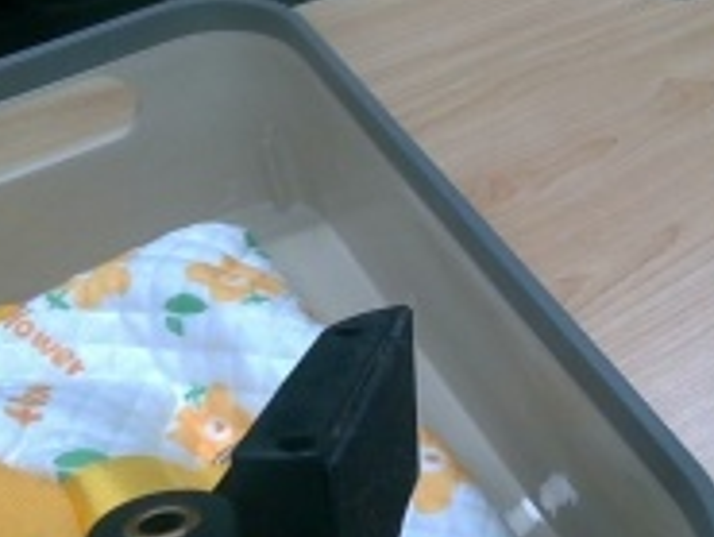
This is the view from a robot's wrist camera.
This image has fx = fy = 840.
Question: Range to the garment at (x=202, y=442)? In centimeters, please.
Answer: Looks like 26 centimeters.

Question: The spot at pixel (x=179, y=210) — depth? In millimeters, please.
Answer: Around 335 millimeters.

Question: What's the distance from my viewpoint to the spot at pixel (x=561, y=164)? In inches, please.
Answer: It's roughly 14 inches from the lens.

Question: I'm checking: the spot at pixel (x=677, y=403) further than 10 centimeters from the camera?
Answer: Yes

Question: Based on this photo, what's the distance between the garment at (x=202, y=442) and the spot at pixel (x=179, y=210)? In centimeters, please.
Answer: About 11 centimeters apart.

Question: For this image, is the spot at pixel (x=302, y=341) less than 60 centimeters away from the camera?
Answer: Yes

